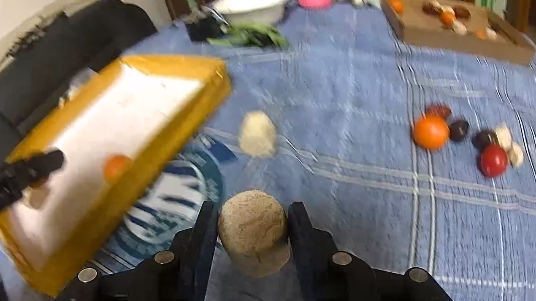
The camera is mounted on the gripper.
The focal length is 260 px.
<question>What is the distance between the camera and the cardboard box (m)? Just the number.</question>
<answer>0.280</answer>
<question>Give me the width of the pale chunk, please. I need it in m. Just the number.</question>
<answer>0.034</answer>
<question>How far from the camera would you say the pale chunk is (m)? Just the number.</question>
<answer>0.217</answer>
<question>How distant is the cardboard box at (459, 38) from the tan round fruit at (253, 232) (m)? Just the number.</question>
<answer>0.419</answer>
